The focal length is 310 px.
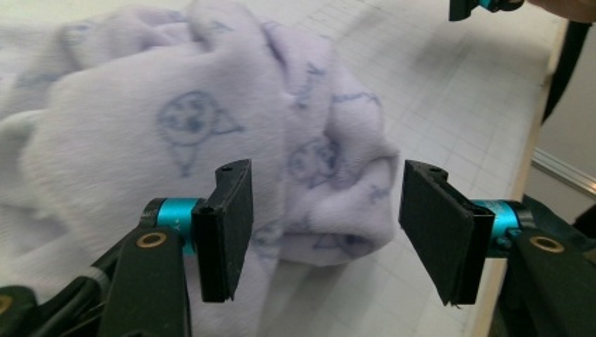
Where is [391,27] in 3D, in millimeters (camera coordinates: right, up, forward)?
(106, 160, 344)

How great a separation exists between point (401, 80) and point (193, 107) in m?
0.22

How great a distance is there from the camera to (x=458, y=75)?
1.003 ft

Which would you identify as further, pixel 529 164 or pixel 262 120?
pixel 529 164

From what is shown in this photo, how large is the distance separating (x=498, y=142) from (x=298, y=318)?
21.9cm

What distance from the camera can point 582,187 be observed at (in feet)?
3.18

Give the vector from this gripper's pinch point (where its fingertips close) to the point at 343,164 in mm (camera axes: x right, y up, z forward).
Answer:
(12, 9, 30)

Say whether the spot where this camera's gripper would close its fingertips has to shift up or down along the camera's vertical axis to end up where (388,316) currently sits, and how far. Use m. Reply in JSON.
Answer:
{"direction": "down", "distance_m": 0.072}

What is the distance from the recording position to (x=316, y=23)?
0.32m

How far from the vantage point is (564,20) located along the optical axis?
1.358 feet

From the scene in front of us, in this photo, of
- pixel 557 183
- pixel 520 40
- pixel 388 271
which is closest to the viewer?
pixel 388 271

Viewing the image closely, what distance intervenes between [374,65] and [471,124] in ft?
0.34

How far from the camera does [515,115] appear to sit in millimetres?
279

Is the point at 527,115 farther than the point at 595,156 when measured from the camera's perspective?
No

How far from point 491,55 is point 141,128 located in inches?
14.48

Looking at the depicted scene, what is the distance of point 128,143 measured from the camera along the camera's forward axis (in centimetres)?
11.4

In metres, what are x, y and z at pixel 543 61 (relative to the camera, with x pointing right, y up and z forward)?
(0.280, 0.123, 0.346)

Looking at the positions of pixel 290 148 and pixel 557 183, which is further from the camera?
pixel 557 183

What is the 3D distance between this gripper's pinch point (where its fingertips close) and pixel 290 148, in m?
0.03

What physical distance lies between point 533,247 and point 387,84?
9.16 inches

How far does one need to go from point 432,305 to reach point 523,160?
158mm

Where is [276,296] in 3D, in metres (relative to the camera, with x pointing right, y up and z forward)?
(-0.012, -0.068, 0.161)

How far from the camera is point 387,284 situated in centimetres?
17.3

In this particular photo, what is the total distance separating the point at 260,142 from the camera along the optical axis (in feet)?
0.40

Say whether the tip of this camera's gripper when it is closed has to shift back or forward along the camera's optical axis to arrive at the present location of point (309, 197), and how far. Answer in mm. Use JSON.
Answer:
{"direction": "forward", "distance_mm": 20}

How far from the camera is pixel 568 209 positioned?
959 mm

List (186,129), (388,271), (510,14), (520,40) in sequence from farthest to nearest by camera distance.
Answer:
1. (510,14)
2. (520,40)
3. (388,271)
4. (186,129)
